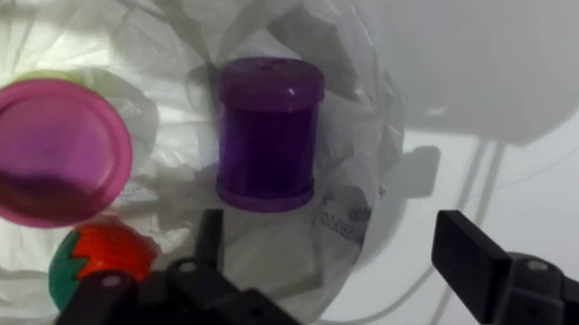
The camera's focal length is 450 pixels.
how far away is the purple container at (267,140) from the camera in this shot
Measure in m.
0.185 metres

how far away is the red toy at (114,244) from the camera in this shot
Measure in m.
0.201 metres

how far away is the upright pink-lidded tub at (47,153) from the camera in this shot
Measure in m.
0.147 metres

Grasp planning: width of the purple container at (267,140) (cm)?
4.1 centimetres

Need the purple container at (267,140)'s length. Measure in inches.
2.7 inches

